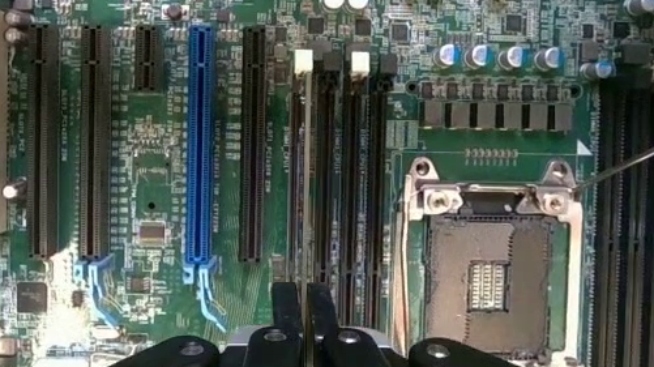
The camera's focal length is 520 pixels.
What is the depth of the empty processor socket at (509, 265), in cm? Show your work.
Real span ≈ 7.3 cm
Endpoints: (403, 264), (580, 266)
Span in pixels = √((580 - 403)² + (266 - 264)²) = 177 px
Depth = focal length × real span / span in pixels = 520 × 7.3 / 177 = 21.4 cm
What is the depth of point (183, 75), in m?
0.204
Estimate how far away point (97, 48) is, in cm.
19.2
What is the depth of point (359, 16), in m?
0.203
